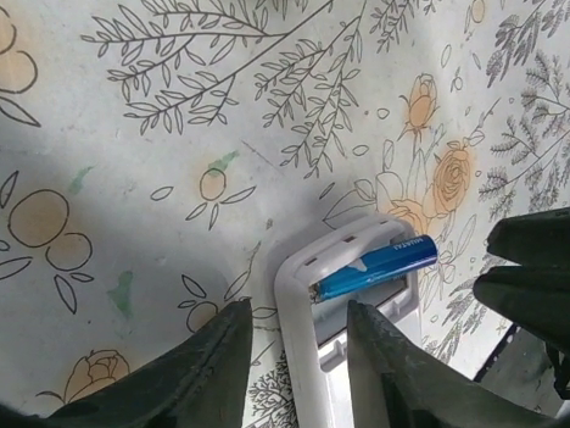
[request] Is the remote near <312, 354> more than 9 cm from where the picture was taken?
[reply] Yep
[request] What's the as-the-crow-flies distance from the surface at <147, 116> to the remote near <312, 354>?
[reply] Roughly 7.9 cm
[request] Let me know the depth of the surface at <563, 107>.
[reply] Roughly 26.9 cm
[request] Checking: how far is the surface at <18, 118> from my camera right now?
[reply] Roughly 10.6 cm
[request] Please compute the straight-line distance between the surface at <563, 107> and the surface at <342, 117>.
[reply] Roughly 16.6 cm
